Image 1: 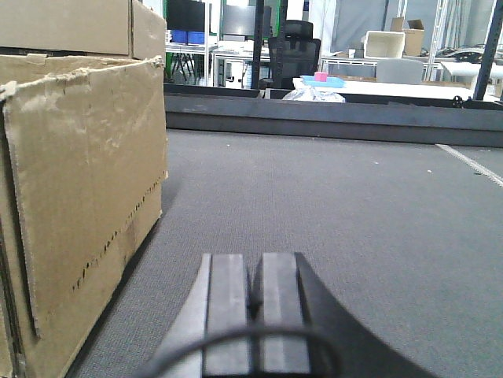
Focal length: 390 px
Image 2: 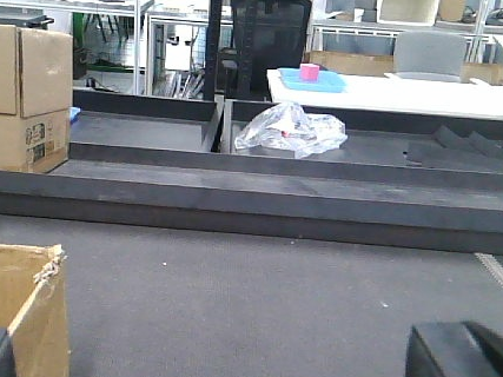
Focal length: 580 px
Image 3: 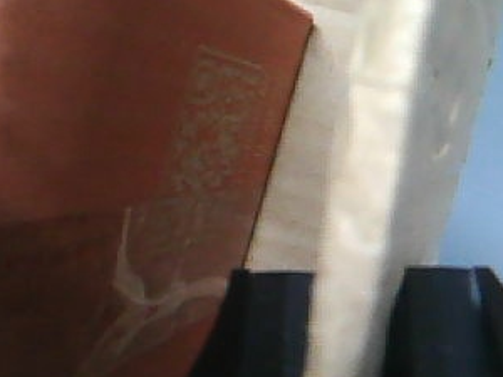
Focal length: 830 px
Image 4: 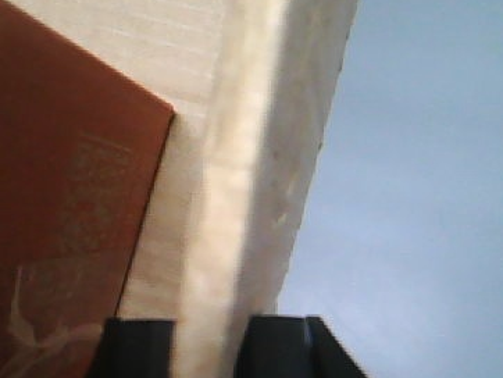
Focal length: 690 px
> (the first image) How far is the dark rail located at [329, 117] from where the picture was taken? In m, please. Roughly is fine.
Maybe 0.92 meters.
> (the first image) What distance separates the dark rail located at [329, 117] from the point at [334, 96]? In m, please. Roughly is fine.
Around 0.83 meters, point to point.
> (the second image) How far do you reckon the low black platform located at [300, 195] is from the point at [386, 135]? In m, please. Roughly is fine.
The distance is about 1.11 meters.
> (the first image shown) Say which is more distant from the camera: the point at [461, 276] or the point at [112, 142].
The point at [461, 276] is the farther one.
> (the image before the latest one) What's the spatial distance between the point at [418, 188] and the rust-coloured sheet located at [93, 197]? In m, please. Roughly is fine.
Roughly 0.07 meters.
